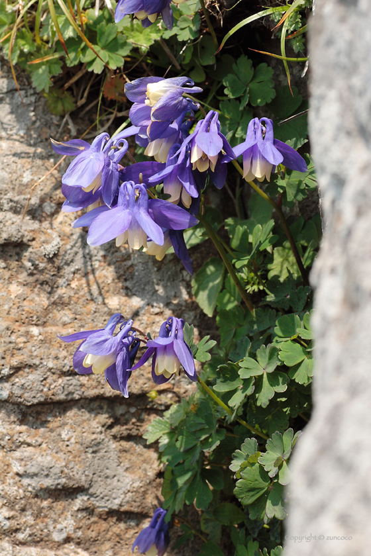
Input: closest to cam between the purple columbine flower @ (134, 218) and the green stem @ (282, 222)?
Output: The purple columbine flower.
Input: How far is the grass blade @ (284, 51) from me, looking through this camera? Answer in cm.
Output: 29.8 centimeters.
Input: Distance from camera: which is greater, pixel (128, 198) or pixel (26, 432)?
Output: Pixel (26, 432).
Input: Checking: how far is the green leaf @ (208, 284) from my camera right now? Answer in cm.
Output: 34.8 centimeters.
